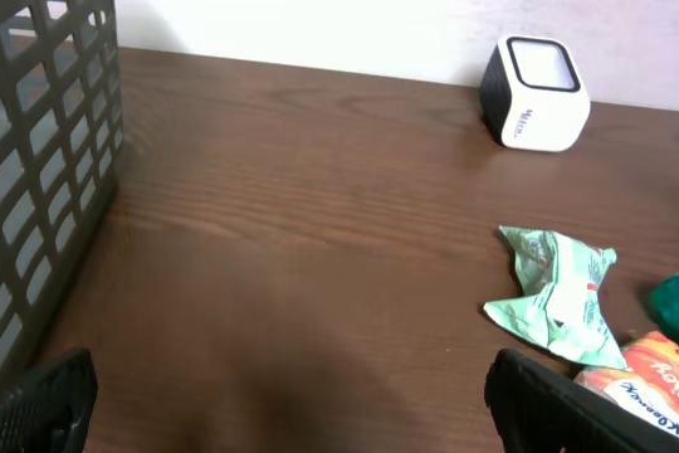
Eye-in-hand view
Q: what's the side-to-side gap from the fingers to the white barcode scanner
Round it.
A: 25 cm to the right to line up with the white barcode scanner.
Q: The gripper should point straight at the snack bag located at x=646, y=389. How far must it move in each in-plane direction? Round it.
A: Adjust 20 cm to the right and 11 cm down.
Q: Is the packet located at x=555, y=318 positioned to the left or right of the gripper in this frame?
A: From what I can see, right.
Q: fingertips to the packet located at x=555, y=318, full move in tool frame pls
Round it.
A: The hand-frame displacement from the fingertips to the packet located at x=555, y=318 is 17 cm to the right, 10 cm down and 14 cm forward.
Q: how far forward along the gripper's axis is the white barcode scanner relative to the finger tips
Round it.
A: 37 cm from the fingertips.
